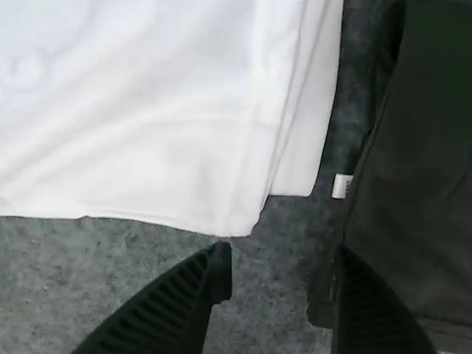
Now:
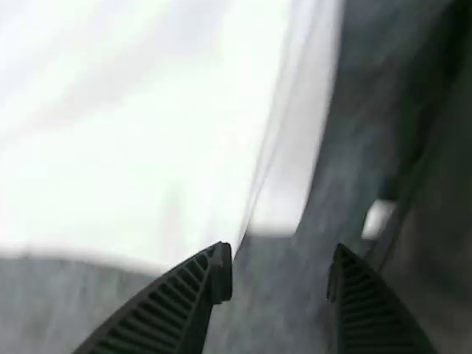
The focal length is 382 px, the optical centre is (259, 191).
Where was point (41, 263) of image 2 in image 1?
[61, 227]
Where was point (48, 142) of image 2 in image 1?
[63, 123]
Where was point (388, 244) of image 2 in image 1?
[349, 206]
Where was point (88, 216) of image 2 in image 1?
[98, 186]
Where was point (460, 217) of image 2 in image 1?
[410, 182]
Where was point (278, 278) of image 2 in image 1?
[262, 238]
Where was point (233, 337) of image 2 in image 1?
hidden
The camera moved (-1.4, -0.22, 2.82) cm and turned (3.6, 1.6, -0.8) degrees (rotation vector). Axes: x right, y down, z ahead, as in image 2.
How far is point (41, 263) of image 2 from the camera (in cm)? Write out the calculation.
Same point in image 1: (61, 227)
Lens distortion: small
With the camera's turn undone = (61, 227) rotated by (-3.6, -1.6, 0.8) degrees = (45, 249)
Shift in y = 249 - 263 = -14 px
Pixels from centre = 249 - 191 = 58 px
Depth = (focal length * move down - pixels from centre * move ahead) / shift = (382 * (-0.22) - 58 * 2.82) / (-14) = (-84.04 - 163.56) / (-14) = -247.6 / (-14) = 17.7 cm
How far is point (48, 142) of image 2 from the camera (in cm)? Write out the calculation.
Same point in image 1: (63, 123)
Lens distortion: small
With the camera's turn undone = (63, 123) rotated by (-3.6, -1.6, 0.8) degrees = (52, 144)
Shift in x = 52 - 48 = 4 px, too small to triangulate
Estimated depth ≈ 16.3 cm
